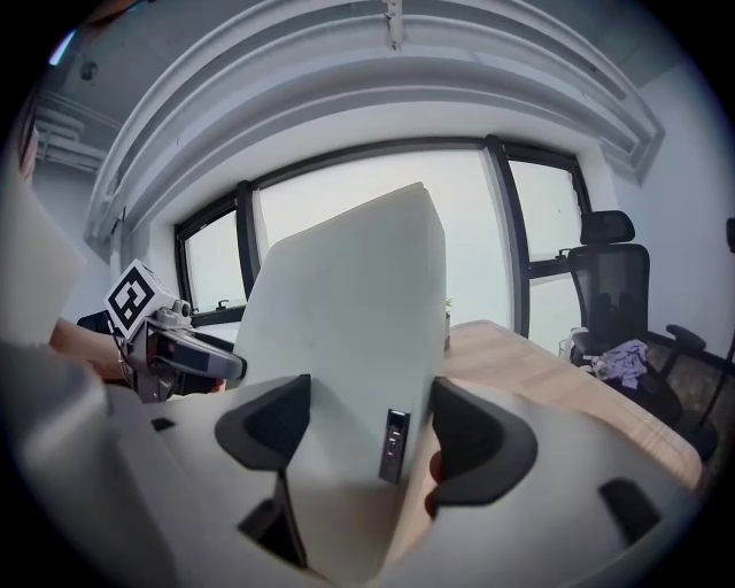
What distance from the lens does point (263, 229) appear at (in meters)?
1.046

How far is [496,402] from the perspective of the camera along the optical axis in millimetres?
50

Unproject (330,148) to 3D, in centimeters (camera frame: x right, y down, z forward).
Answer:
(-25.0, -88.0, 86.1)

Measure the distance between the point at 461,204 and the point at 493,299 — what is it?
2.065 ft

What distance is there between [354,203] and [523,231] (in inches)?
41.86

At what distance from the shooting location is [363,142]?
863mm

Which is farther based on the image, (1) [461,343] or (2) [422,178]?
(2) [422,178]

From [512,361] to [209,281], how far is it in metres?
1.893

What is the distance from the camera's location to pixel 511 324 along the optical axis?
3.213 feet

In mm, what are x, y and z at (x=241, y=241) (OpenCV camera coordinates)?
(-865, -343, 976)

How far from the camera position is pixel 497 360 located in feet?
1.244

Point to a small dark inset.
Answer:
(395, 443)

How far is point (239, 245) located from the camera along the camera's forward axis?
98.0 centimetres

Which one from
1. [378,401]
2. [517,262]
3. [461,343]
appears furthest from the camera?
[517,262]

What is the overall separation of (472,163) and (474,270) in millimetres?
721

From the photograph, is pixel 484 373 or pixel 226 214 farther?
pixel 226 214

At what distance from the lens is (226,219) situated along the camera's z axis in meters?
1.027

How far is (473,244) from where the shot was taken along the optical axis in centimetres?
95.4
